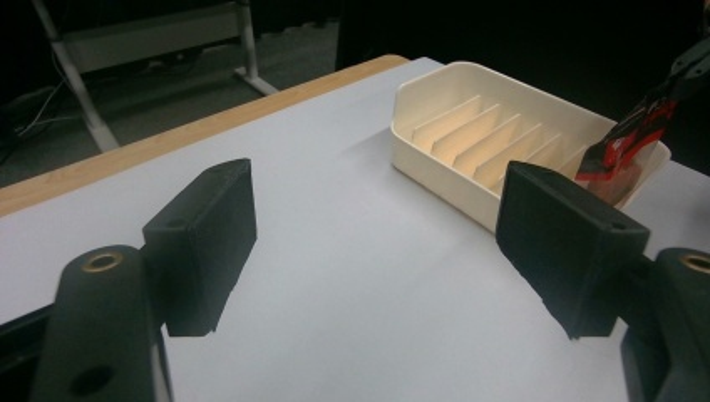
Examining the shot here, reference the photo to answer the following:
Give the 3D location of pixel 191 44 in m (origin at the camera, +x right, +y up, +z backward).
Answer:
(-0.753, 0.722, -1.663)

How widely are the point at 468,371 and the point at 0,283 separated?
1.216 ft

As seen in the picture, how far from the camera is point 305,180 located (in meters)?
0.407

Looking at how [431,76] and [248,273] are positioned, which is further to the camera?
[431,76]

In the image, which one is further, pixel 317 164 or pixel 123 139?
pixel 123 139

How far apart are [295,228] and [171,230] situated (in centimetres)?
28.5

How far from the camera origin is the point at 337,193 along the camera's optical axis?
39.5 centimetres

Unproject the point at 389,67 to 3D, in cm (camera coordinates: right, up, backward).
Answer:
(6.3, 24.8, -67.5)

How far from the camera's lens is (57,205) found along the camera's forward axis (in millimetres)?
353

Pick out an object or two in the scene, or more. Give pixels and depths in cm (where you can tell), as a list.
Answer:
- tray (469, 143)
- packet (628, 146): 27.0 cm

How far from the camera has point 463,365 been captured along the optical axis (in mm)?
267

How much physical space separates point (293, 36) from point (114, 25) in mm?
1293

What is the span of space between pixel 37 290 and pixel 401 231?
1.013ft

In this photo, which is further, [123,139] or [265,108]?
[123,139]

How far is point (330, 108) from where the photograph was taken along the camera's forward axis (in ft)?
1.728

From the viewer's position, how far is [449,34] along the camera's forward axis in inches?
47.50

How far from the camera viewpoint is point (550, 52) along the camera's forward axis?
3.010 ft

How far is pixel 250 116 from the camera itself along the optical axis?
51.9cm
